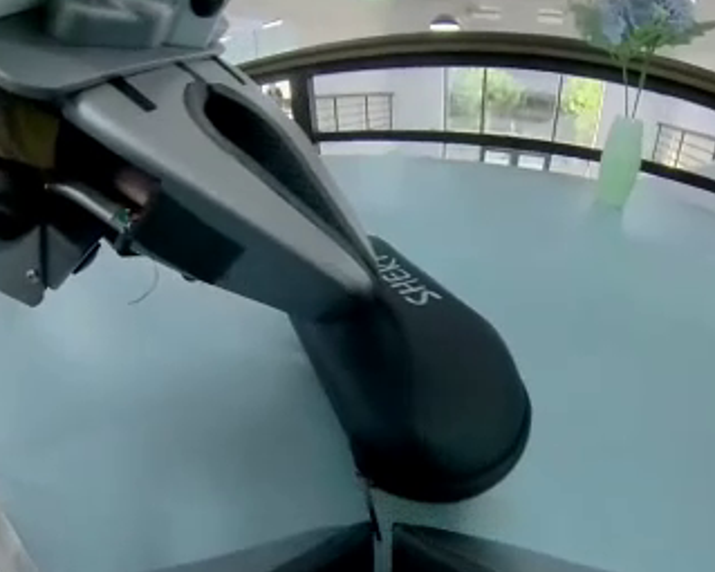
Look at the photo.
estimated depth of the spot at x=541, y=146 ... 27.6 in
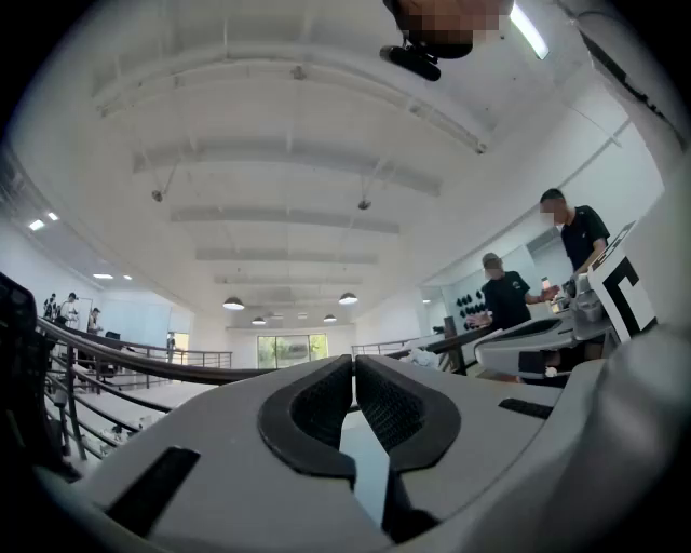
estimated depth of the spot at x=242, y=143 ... 65.1 in
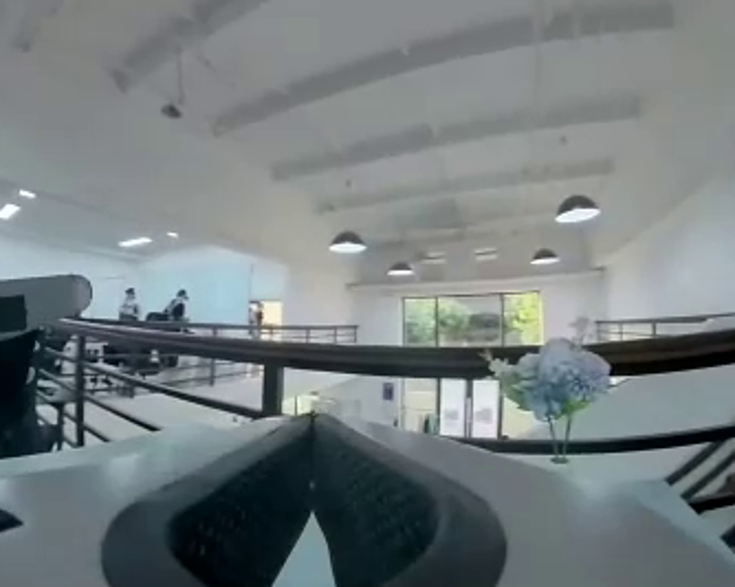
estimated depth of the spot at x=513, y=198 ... 204.6 in
